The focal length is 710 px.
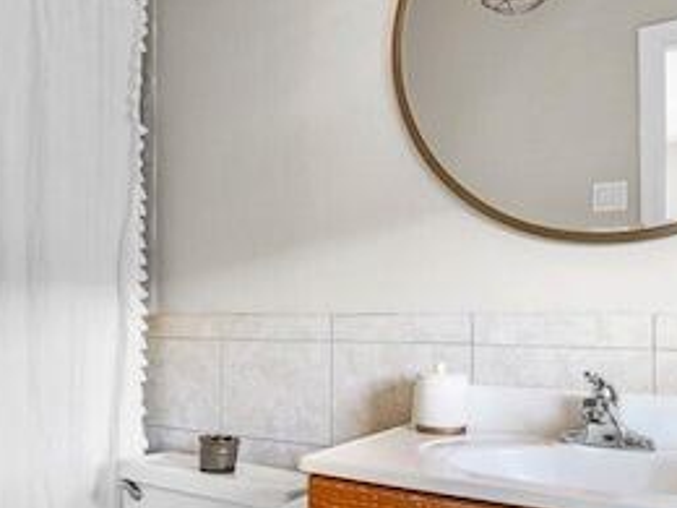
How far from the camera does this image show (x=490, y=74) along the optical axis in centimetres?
161

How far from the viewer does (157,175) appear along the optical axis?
208cm

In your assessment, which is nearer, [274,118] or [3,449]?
[3,449]

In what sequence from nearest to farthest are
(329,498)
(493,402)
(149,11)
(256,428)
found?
(329,498), (493,402), (256,428), (149,11)

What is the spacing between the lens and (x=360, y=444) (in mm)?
1313

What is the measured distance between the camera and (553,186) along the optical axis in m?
1.52

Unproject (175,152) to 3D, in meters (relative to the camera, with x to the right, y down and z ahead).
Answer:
(-0.48, -0.29, 2.05)

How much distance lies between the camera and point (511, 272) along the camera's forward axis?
1544 millimetres

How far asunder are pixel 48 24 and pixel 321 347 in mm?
1059

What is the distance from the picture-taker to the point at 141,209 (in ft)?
6.54

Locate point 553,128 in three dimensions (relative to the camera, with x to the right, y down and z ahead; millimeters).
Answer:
(420, -241, 1536)

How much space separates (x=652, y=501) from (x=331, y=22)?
1.32 m

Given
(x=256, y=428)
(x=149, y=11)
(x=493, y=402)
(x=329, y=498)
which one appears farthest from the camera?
(x=149, y=11)

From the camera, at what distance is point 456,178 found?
1.61 m

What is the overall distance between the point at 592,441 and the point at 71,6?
160 centimetres

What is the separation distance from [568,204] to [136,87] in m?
1.21

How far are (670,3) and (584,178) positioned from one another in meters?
0.34

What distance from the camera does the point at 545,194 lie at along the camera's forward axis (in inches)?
59.9

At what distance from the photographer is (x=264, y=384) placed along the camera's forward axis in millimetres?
1800

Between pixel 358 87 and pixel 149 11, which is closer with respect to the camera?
pixel 358 87

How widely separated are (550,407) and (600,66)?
26.6 inches

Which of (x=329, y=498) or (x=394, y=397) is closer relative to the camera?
(x=329, y=498)

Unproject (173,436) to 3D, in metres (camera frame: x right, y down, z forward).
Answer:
(-0.48, 0.52, 1.93)
